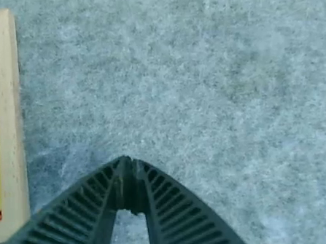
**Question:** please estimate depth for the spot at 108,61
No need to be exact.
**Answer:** 17 cm

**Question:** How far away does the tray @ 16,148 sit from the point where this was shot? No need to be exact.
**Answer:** 15 cm

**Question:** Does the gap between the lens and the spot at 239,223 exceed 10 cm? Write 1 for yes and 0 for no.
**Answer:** 1

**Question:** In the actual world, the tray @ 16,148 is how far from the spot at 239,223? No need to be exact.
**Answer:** 11 cm

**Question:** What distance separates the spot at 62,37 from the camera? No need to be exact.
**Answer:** 18 cm

